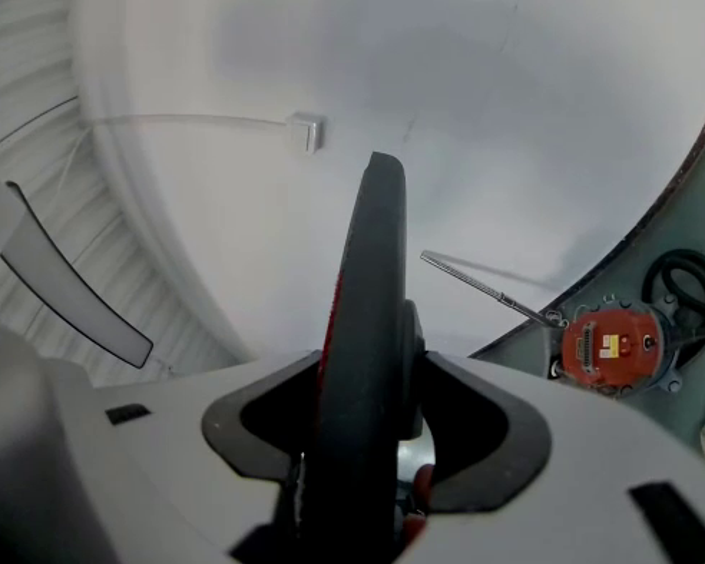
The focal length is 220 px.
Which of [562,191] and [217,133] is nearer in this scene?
[562,191]

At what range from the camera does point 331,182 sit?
689mm

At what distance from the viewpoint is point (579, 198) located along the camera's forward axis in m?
0.435

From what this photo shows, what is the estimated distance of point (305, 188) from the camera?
73.4cm

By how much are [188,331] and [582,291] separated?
322.5cm

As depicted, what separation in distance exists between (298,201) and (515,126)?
75.6 cm

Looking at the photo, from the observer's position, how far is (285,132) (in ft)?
1.933

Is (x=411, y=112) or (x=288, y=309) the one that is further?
(x=288, y=309)

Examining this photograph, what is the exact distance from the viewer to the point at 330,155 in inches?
24.22

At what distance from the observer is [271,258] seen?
1.091m

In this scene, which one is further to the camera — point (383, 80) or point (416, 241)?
point (416, 241)

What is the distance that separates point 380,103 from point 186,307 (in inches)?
102.54

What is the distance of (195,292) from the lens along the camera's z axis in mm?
1752

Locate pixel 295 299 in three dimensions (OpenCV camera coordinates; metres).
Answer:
(-0.339, 0.110, 1.308)

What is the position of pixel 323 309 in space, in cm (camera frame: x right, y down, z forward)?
(-17.6, 16.8, 131.0)

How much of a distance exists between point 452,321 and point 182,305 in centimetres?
252.1

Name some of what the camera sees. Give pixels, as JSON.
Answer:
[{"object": "black hose", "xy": [681, 279]}]

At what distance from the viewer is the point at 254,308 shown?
1.557 metres
